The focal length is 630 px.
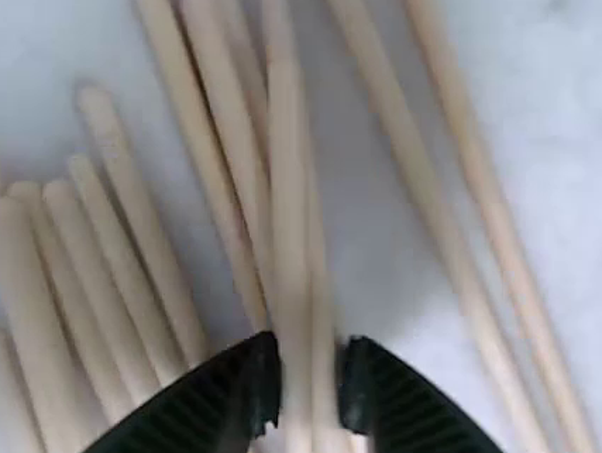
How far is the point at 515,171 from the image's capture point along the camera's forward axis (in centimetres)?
13.1

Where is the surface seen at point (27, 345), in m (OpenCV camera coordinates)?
(-0.053, 0.023, 0.123)

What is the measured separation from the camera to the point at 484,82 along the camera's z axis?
127 millimetres

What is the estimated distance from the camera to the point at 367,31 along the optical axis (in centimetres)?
12.3

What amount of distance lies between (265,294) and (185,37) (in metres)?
0.05

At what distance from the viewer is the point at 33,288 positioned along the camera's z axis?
125 mm

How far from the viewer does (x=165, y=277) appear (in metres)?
0.13

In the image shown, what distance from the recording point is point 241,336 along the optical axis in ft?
0.44

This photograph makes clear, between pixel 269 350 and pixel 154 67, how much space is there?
0.06 metres

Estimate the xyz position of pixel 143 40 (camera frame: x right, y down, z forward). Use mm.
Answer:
(-30, -35, 121)

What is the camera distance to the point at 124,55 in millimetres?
122

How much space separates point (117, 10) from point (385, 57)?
0.166 feet

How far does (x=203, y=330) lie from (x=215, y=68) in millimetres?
53

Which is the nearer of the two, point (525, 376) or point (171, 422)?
point (171, 422)

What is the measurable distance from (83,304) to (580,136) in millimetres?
105

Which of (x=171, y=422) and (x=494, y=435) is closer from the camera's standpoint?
(x=171, y=422)

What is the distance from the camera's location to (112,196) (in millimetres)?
128

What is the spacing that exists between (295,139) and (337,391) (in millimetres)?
51

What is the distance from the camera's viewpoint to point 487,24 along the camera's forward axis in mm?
124

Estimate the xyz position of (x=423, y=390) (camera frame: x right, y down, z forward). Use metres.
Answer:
(0.022, 0.029, 0.112)
